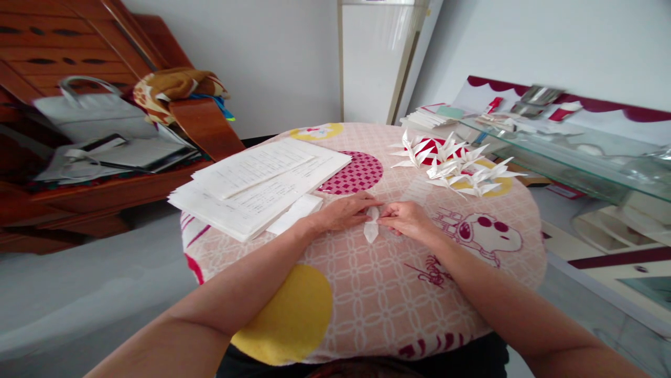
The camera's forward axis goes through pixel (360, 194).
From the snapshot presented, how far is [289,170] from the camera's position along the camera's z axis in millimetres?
443

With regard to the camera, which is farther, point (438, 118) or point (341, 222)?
point (438, 118)

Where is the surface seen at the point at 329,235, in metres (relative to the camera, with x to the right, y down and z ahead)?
(-0.060, 0.105, 0.318)

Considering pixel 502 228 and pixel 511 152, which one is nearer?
pixel 502 228

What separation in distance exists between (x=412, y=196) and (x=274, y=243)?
0.32 metres

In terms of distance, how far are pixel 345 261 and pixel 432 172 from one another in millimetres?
365

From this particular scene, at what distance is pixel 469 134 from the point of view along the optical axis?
104.1 cm

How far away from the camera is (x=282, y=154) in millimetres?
486

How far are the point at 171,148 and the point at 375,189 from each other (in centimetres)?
95.3

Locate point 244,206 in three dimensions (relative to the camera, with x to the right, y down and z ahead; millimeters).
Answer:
(-246, 34, 348)

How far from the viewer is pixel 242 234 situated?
30.3 cm

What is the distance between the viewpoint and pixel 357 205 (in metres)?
0.30

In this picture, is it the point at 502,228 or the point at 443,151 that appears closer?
the point at 502,228

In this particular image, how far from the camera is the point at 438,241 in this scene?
0.25 metres

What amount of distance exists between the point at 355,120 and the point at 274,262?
5.177 ft

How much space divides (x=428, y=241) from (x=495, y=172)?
0.36 m

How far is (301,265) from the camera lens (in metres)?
0.28

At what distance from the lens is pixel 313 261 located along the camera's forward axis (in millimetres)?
281

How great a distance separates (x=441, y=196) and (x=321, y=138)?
476mm

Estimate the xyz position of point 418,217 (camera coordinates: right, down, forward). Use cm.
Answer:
(9.7, 5.1, 27.5)

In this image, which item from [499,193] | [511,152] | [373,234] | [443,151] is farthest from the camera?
[511,152]

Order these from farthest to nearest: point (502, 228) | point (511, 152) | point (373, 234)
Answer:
point (511, 152)
point (502, 228)
point (373, 234)

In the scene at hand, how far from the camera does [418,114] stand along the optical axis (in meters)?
0.90
